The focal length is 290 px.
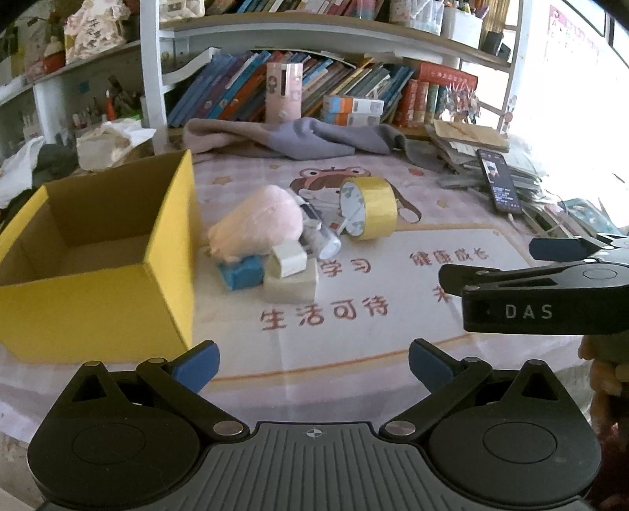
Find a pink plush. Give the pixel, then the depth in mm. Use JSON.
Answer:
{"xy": [259, 224], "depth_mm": 295}

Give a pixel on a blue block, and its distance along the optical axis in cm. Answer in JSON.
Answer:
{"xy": [240, 272], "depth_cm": 29.9}

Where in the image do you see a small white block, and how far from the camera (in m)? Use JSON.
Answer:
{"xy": [288, 258], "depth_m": 0.279}

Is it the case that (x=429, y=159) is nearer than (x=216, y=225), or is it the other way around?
(x=216, y=225)

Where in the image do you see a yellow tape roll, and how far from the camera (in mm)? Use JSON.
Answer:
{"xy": [369, 206], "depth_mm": 330}

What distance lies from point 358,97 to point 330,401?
686mm

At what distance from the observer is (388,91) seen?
663 millimetres

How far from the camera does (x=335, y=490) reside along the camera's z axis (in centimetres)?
4.2

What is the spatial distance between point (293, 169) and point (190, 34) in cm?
49.5

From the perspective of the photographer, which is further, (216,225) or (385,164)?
(385,164)

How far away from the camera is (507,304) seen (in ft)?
0.31

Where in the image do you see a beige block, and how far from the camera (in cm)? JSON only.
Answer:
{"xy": [290, 283], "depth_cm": 28.8}

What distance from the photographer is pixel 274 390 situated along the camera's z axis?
0.23 meters

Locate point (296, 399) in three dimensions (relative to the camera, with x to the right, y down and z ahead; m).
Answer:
(-0.016, 0.106, 0.228)

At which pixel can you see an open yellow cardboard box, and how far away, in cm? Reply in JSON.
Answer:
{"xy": [98, 299], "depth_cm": 16.8}

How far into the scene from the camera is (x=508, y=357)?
0.865 feet

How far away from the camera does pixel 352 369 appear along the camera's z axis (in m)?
0.25

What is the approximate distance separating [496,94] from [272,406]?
39.56 inches

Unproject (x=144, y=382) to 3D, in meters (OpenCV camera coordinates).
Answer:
(-0.055, 0.035, 0.078)

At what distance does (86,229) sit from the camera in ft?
1.08

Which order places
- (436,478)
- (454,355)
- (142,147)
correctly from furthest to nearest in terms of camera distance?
(142,147), (454,355), (436,478)

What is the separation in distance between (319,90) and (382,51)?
0.958ft

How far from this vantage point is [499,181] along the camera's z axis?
0.50m
